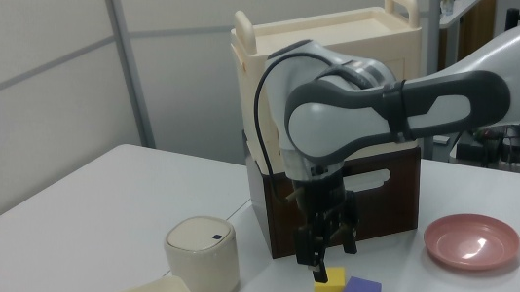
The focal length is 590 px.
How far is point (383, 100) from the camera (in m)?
0.650
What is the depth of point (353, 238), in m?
0.960
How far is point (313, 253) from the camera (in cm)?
86.9
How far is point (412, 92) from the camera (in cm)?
63.5
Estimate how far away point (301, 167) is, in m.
0.835
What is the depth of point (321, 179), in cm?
86.8
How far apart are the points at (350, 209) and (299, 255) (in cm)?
13.3
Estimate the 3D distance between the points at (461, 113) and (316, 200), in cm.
28.8
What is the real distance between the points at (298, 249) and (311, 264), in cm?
2.8
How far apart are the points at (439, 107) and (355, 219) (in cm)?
35.8
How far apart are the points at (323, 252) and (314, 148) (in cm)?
23.3
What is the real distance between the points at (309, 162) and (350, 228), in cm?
16.6
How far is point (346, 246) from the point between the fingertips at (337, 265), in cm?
4.4
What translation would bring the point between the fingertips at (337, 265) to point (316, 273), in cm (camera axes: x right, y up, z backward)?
-3.5, -0.8, 4.8
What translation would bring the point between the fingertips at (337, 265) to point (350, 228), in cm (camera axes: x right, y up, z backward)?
2.0, 5.9, 0.1
